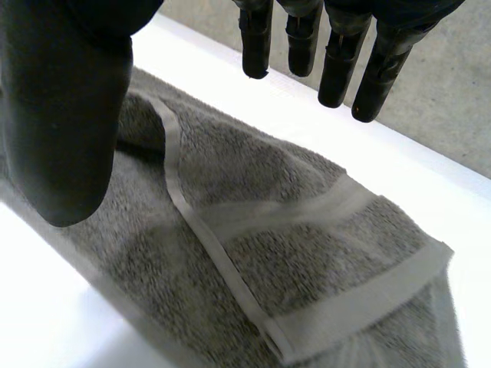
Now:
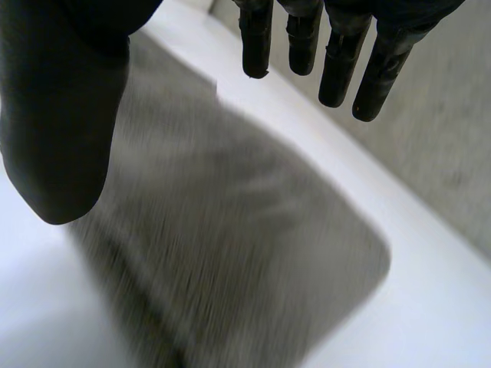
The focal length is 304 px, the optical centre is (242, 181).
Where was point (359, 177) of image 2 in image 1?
[307, 107]
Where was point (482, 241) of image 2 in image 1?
[422, 132]
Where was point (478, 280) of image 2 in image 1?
[425, 163]
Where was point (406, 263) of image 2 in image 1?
[363, 163]
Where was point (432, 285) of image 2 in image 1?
[387, 174]
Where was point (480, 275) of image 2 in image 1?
[426, 159]
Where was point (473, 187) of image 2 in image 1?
[404, 88]
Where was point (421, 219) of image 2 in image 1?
[369, 128]
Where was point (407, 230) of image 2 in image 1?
[358, 139]
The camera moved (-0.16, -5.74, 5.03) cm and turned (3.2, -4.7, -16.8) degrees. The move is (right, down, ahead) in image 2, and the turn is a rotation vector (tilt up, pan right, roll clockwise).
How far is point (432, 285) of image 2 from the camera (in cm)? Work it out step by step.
In image 1: (387, 174)
Lens distortion: small
Without the rotation = (387, 174) rotated by (-3.2, 4.7, 16.8) degrees = (412, 239)
Parallax in y = 239 - 285 = -46 px
Pixels from centre = 239 - 181 = 58 px
Depth = (focal length · move down - pixels from centre · move ahead) / parallax = (304 · (-5.74) - 58 · 5.03) / (-46) = (-1744.96 - 291.74) / (-46) = -2036.7 / (-46) = 44.3 cm
